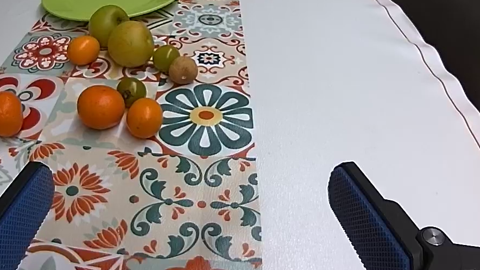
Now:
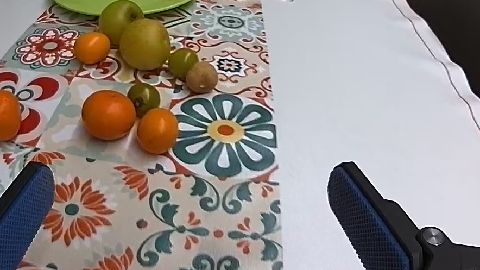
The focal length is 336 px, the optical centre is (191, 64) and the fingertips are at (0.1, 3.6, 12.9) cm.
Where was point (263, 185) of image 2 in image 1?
[241, 161]
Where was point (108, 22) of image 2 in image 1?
[96, 26]
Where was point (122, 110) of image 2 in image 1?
[113, 102]
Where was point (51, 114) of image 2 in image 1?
[50, 112]
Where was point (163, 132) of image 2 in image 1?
[148, 118]
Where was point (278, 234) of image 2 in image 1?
[256, 203]
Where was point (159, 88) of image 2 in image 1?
[145, 82]
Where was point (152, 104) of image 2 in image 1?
[139, 95]
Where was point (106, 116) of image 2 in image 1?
[98, 108]
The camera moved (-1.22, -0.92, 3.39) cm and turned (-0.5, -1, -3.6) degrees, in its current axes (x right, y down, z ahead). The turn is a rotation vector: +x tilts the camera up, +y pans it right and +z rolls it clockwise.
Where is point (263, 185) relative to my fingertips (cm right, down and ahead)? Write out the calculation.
Match in image 1: (241, 161)
Lens distortion: too large to triangulate
Depth ≈ 23.3 cm
Right of the camera ≈ 5.3 cm
Down from the camera ≈ 8.9 cm
Offset = (right, down, depth) - fingertips = (5.3, 8.9, 23.3) - (0.1, 3.6, 12.9) = (5.2, 5.3, 10.4) cm
Between the fingers? no
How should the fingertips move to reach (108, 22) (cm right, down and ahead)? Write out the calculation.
Match in image 1: (96, 26)
Lens distortion: small
Without the rotation = (96, 26) rotated by (0.5, 1, 3.6) degrees = (105, 18)
Disparity in y = 18 - 22 = -4 px, too small to triangulate
Depth ≈ 33.9 cm
Right of the camera ≈ -8.6 cm
Down from the camera ≈ -4.4 cm
Offset = (right, down, depth) - fingertips = (-8.6, -4.4, 33.9) - (0.1, 3.6, 12.9) = (-8.7, -8.0, 21.0) cm
Between the fingers? no
